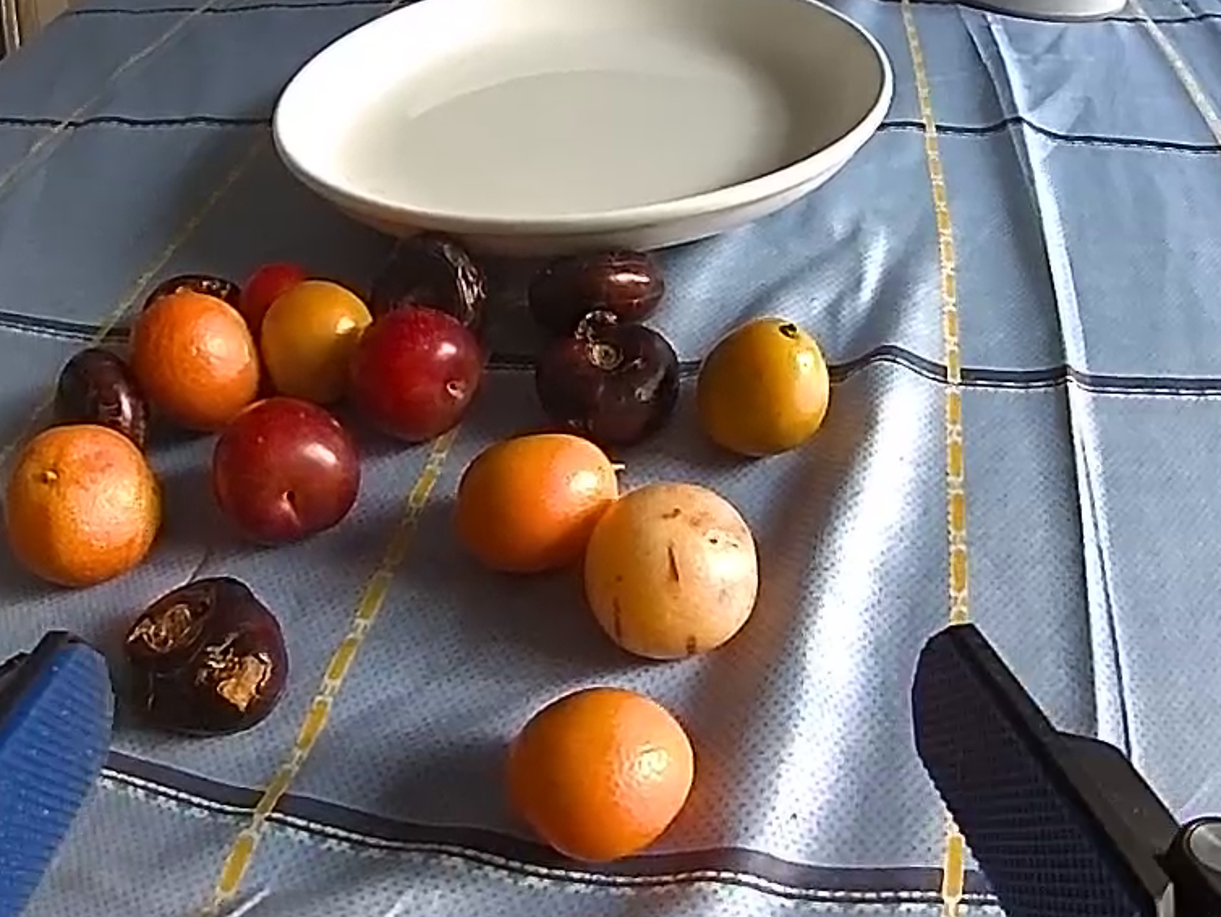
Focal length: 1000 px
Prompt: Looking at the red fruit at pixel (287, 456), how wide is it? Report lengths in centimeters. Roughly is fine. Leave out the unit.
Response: 4

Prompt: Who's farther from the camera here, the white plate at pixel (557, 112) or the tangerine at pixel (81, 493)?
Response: white plate

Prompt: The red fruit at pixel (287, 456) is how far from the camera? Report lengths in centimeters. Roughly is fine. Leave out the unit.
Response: 26

